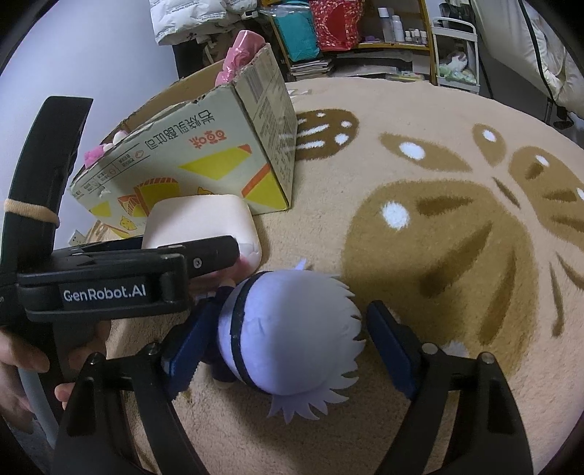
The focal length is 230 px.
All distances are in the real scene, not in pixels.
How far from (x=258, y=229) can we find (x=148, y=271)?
12.0 cm

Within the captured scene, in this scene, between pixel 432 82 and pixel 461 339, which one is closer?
pixel 461 339

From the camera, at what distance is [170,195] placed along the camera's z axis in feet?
0.550

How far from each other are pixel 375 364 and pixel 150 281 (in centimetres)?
11.0

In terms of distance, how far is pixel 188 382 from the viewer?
70 mm

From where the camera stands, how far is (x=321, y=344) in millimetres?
83

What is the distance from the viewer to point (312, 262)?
145 mm

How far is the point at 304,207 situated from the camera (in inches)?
6.82

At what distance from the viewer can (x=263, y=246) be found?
16.5 cm

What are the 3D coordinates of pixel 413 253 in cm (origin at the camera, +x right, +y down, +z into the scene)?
(7.6, 0.7, 12.5)

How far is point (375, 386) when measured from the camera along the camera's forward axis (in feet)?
0.305

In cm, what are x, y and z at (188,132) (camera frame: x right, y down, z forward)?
(-6.3, -6.7, 11.5)

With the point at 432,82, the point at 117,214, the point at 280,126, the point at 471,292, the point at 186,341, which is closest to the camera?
the point at 186,341

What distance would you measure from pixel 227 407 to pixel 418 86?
47.6 centimetres

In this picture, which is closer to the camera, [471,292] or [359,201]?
[471,292]

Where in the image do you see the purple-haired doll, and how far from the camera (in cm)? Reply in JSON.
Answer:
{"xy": [288, 329], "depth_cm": 8.2}

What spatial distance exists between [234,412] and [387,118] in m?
0.305

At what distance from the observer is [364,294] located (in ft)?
0.402
